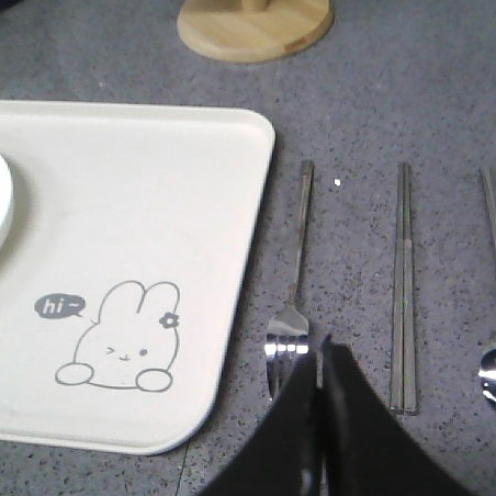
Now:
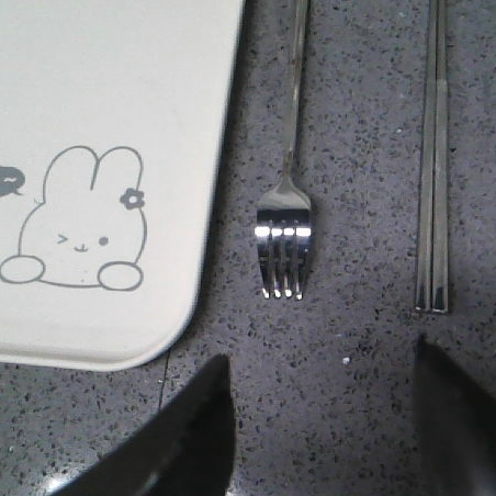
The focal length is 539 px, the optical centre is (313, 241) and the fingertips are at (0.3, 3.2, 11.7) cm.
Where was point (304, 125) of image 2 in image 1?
[305, 269]
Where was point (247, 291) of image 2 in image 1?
[255, 394]
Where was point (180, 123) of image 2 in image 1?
[211, 266]
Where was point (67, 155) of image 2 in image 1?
[121, 287]
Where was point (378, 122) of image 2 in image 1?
[360, 268]
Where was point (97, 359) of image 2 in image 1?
[129, 446]
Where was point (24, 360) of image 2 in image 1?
[68, 444]
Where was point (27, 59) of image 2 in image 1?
[98, 218]
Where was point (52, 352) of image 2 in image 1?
[92, 440]
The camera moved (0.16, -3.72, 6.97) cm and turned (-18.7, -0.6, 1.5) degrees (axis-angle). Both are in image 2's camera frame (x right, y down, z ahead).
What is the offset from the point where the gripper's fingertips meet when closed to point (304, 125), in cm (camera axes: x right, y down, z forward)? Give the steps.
In image 1: (305, 269)
Lens distortion: small
Without the rotation = (305, 269) rotated by (18.7, 0.6, -1.5) degrees = (309, 89)
Shift in y = 89 - 125 = -36 px
Pixels from centre = 89 - 241 = -152 px
Depth = (focal length * move down - pixels from centre * move ahead) / shift = (539 * (-3.72) - (-152) * 6.97) / (-36) = (-2005.08 - (-1059.44)) / (-36) = -945.64 / (-36) = 26.3 cm
Right of the camera = (x - centre x) * depth / focal length = (304 - 313) * 26.3 / 539 = -0.4 cm
Down from the camera = (y - centre y) * depth / focal length = (125 - 241) * 26.3 / 539 = -5.7 cm
From the fingertips = (right, down, depth) - fingertips = (-0.4, -5.7, 26.3) - (0.3, 3.2, 11.7) = (-0.7, -8.9, 14.6) cm
Between the fingers? no
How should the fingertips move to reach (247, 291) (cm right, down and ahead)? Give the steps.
In image 1: (255, 394)
Lens distortion: small
Without the rotation = (255, 394) rotated by (18.7, 0.6, -1.5) degrees = (264, 215)
Shift in y = 215 - 291 = -76 px
Pixels from centre = 215 - 241 = -26 px
Depth = (focal length * move down - pixels from centre * move ahead) / shift = (539 * (-3.72) - (-26) * 6.97) / (-76) = (-2005.08 - (-181.22)) / (-76) = -1823.86 / (-76) = 24.0 cm
Right of the camera = (x - centre x) * depth / focal length = (247 - 313) * 24.0 / 539 = -2.9 cm
Down from the camera = (y - centre y) * depth / focal length = (291 - 241) * 24.0 / 539 = 2.2 cm
From the fingertips = (right, down, depth) - fingertips = (-2.9, 2.2, 24.0) - (0.3, 3.2, 11.7) = (-3.2, -1.0, 12.3) cm
Between the fingers? no
